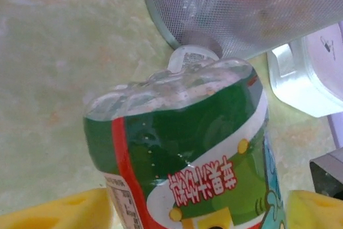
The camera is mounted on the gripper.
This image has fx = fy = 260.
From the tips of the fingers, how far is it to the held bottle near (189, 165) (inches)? 0.8 in
